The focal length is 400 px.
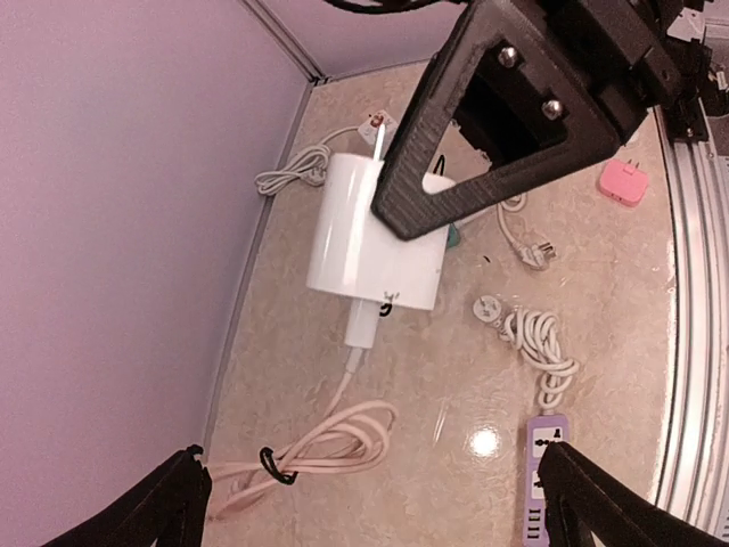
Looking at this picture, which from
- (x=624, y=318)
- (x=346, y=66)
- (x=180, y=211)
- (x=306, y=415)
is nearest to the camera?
(x=624, y=318)

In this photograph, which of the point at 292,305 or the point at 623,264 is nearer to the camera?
the point at 623,264

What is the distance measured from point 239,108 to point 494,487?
0.793 meters

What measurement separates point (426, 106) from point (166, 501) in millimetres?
118

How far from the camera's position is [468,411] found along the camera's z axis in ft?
1.581

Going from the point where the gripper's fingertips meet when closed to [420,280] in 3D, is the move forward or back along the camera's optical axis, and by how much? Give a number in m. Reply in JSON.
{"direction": "forward", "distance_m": 0.029}

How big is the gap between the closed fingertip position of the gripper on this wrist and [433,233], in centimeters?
7.1

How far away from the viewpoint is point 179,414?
648 millimetres

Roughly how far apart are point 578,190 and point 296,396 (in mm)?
523

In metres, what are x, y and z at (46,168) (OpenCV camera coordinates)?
(-0.454, -0.151, 0.432)

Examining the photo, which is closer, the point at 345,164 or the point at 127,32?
the point at 345,164

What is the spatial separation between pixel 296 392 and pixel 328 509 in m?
0.191

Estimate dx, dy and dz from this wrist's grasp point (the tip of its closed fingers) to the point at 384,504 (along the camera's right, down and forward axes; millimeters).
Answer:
(24, 261, 391)

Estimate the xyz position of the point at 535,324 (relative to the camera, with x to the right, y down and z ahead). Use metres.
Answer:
(0.198, 0.058, 0.440)

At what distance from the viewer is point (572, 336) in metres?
0.450

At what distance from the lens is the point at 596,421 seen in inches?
15.81

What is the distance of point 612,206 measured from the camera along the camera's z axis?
1.558ft

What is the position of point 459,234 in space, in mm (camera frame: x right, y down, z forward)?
(136, -58, 574)

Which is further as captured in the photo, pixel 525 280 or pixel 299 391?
pixel 299 391

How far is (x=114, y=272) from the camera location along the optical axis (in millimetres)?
544

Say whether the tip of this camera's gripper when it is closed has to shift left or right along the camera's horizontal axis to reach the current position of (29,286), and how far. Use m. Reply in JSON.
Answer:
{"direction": "left", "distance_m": 0.467}

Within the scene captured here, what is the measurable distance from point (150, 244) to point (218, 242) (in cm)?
14.6

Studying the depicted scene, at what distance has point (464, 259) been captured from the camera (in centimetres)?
55.8

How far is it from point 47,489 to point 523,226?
0.813m

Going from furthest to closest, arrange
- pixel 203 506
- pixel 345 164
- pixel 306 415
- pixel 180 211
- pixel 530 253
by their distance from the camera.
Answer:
pixel 180 211
pixel 306 415
pixel 530 253
pixel 345 164
pixel 203 506

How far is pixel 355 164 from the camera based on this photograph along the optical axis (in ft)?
0.375

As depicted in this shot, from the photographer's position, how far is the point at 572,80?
104mm
